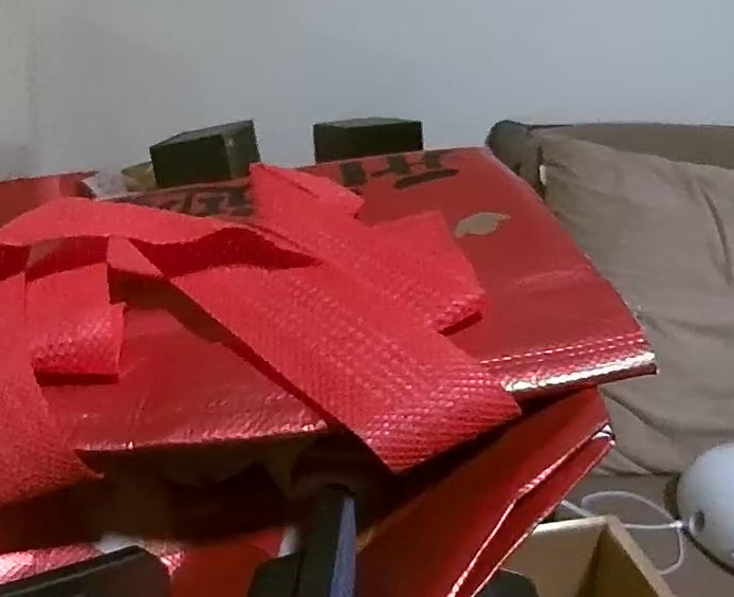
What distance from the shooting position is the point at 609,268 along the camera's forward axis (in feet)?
3.035

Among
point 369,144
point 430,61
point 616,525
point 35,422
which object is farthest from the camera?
point 430,61

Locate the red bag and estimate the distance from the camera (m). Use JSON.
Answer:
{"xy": [252, 325], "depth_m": 0.118}

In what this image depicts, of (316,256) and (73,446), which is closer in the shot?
(73,446)

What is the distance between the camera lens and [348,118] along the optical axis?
122.3 centimetres

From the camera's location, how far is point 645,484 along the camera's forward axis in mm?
835

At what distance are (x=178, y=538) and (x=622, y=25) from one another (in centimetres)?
125.8

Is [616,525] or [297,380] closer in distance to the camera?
[297,380]

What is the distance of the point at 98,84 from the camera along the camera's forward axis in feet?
4.076

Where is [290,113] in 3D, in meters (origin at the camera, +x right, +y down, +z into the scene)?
(-0.151, -0.361, 1.233)

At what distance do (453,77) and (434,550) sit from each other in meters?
1.189

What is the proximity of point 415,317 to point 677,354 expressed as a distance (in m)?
0.882

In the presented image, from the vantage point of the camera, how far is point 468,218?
0.487 feet

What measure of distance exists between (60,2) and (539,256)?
55.93 inches

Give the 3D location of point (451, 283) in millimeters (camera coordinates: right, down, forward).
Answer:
(16, -3, 121)

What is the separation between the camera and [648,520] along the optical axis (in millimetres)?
761

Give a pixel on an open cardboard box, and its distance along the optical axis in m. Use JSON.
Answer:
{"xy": [629, 580], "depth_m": 0.400}

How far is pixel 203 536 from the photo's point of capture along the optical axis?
0.422 ft

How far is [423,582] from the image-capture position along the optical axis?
0.296 ft
